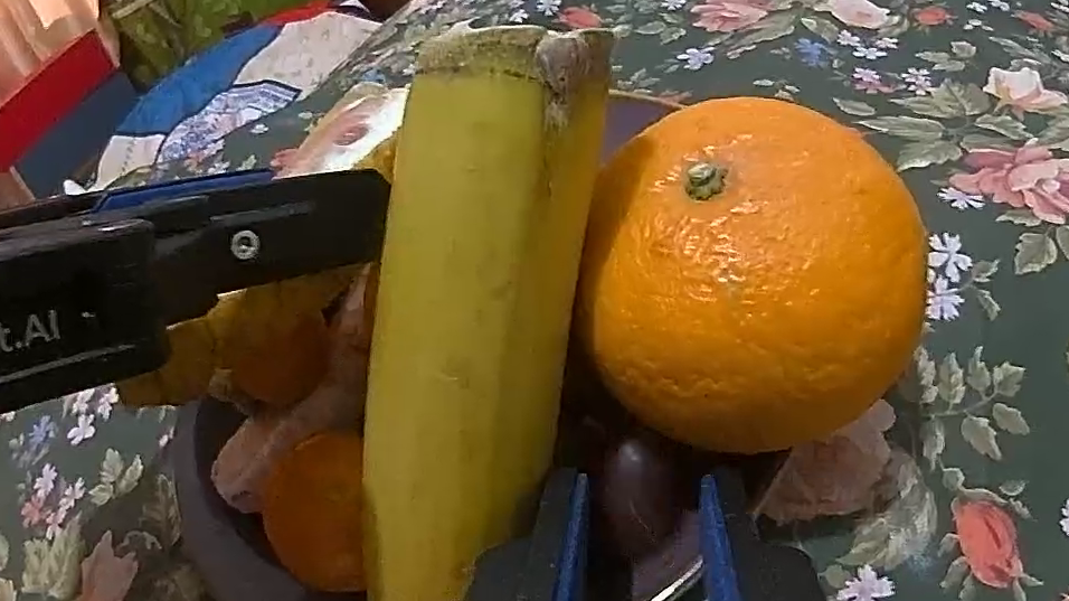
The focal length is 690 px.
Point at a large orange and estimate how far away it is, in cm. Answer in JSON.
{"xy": [753, 272], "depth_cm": 10.1}
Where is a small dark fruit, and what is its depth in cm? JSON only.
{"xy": [641, 496], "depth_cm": 12.0}
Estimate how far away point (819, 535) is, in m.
0.14
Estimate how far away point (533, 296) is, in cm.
10.2
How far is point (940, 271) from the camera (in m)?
0.17
